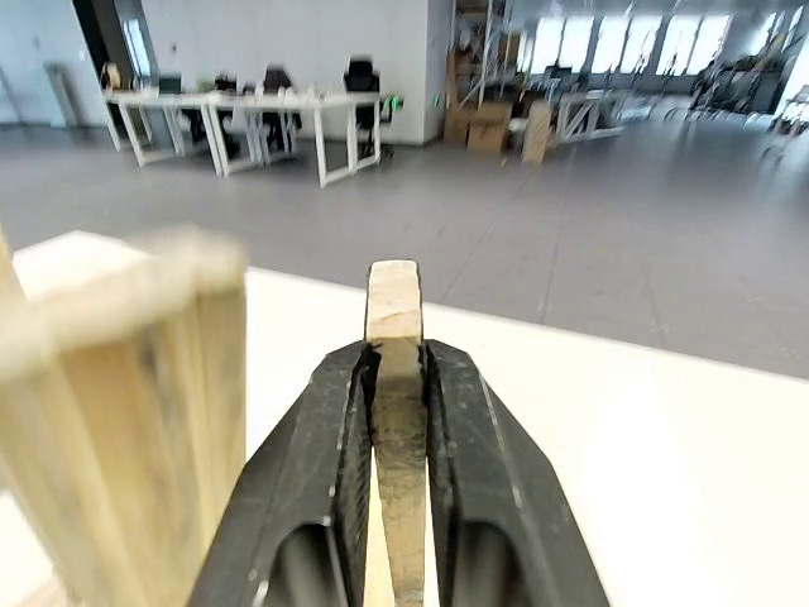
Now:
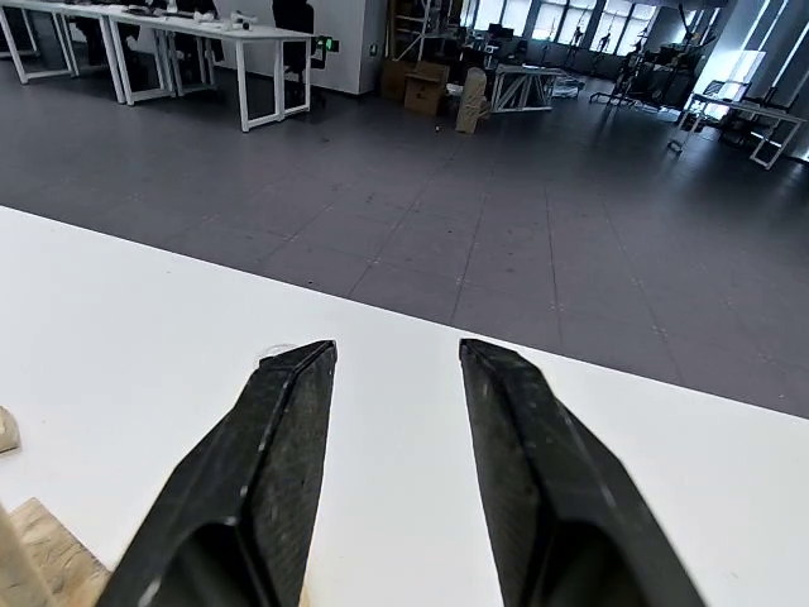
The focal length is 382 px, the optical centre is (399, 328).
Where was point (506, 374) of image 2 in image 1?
on the gripper
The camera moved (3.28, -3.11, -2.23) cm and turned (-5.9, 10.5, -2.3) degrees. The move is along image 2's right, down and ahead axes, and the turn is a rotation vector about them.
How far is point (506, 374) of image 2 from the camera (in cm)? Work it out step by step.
In image 1: it moves with the camera, so can't triangulate
Estimated depth ≈ 6.8 cm
